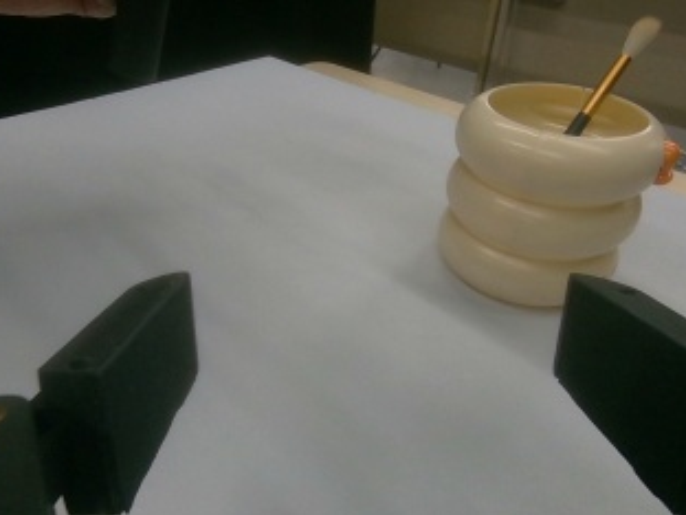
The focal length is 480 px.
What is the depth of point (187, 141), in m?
0.430
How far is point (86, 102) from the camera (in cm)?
50.3
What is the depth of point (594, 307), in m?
0.088
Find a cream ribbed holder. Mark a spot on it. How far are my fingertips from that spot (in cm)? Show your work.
Where the fingertips would meet: at (369, 291), depth: about 11.2 cm
Cream ribbed holder: at (546, 185), depth: about 22.1 cm
Ahead = object depth - fingertip depth = 22.1 - 11.2 = 10.9 cm
Right of the fingertips: about 9.1 cm
Down from the fingertips: about -4.3 cm
Straight-line distance = sqrt(ahead^2 + right^2 + down^2) = sqrt(10.9^2 + 9.1^2 + (-4.3)^2) = 14.8 cm
